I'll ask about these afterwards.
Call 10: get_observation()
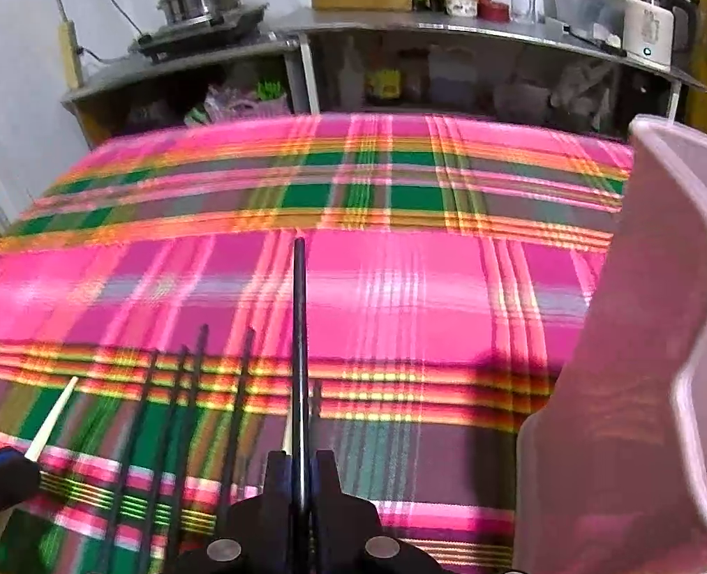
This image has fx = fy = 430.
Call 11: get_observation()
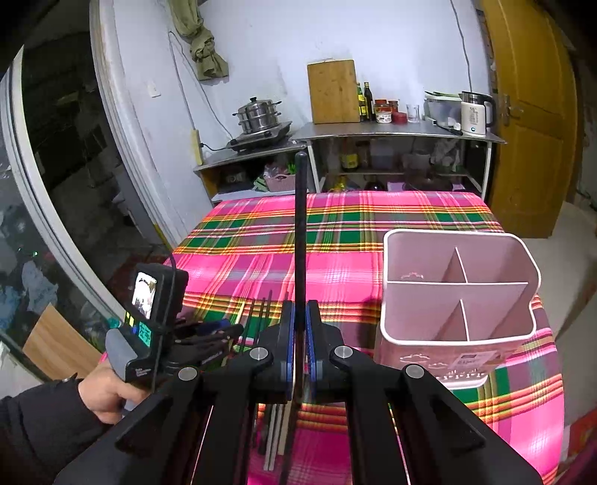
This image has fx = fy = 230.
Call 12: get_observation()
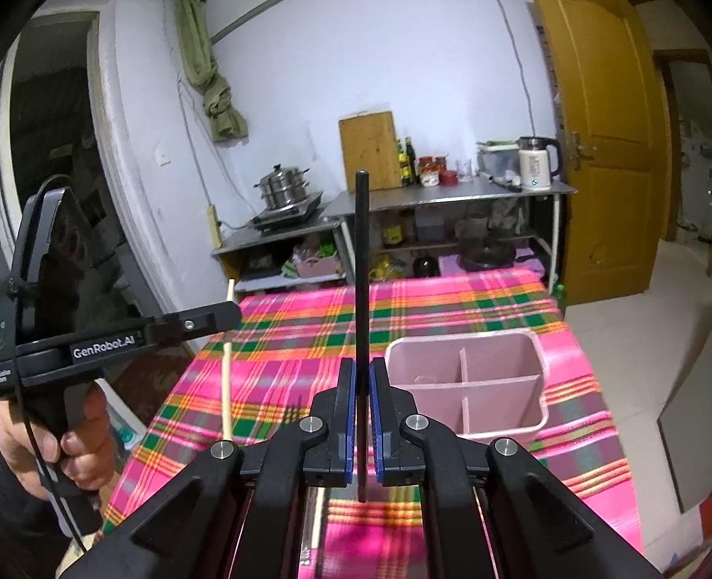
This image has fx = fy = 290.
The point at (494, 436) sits 19.8 centimetres from the camera.
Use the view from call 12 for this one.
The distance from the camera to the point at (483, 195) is 109.5 centimetres.
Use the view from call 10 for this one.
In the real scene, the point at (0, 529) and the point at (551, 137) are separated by 55.4 centimetres, point to point.
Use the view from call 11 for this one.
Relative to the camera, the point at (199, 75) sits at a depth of 117.4 centimetres.
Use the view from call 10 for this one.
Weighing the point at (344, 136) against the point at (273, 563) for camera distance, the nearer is the point at (273, 563).
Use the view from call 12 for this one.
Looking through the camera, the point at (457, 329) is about 48.0 centimetres away.
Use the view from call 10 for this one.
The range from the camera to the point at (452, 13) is 110.0 centimetres.
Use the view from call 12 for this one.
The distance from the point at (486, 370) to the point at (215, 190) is 163.6 centimetres.
